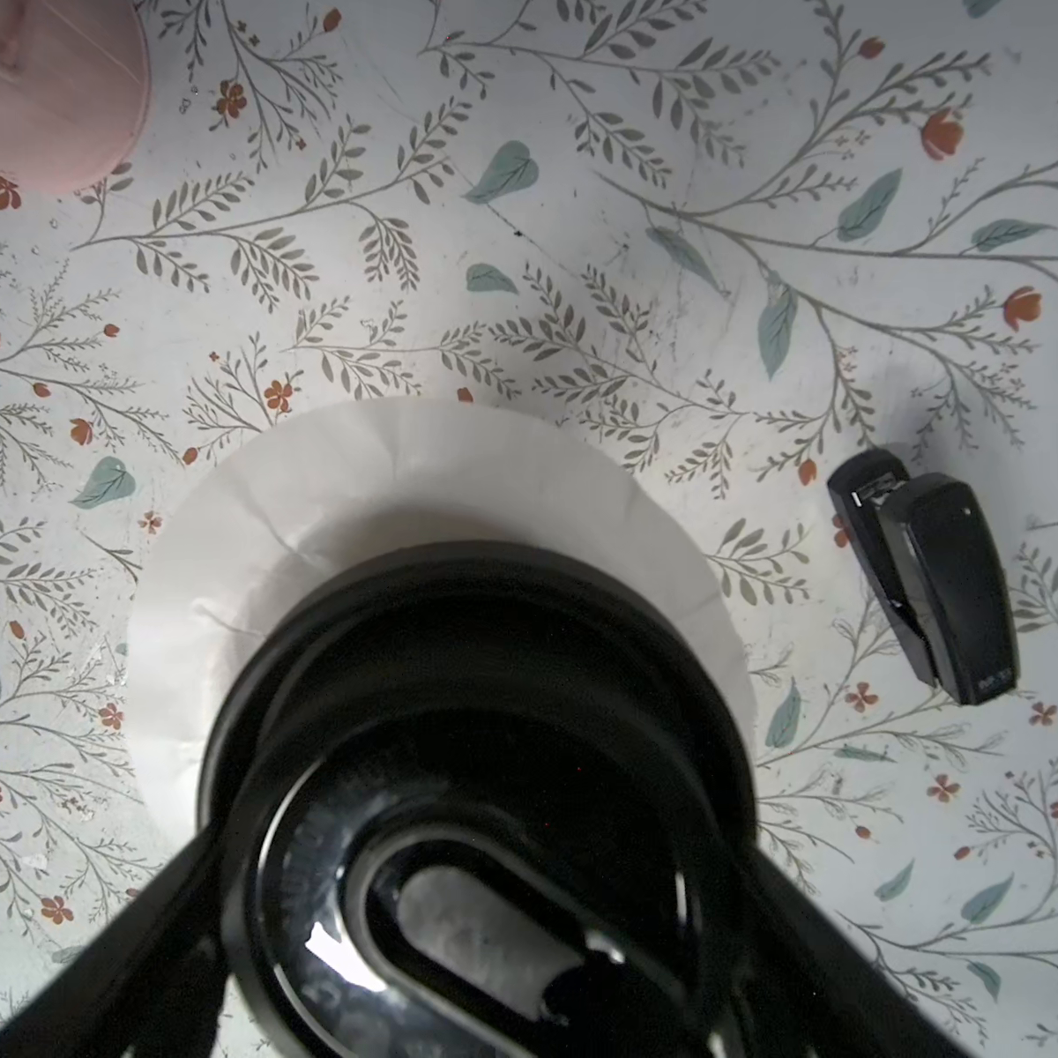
the black stapler at (918, 531) how wide
0.053 m

